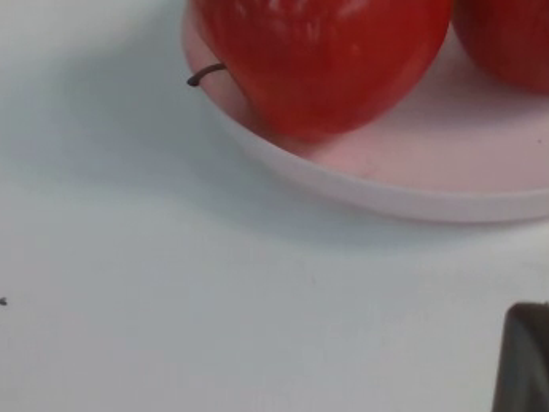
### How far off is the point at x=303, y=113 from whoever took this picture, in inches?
The depth of the point at x=303, y=113 is 11.3 in.

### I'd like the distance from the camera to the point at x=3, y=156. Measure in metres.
In this image, the depth of the point at x=3, y=156 is roughly 0.330 m.

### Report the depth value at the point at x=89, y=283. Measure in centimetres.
The z-distance from the camera to the point at x=89, y=283 is 28.8 cm.

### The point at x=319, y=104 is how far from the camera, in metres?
Looking through the camera, the point at x=319, y=104 is about 0.280 m away.

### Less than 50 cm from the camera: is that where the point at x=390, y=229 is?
Yes.

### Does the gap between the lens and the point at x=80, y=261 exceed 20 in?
No.

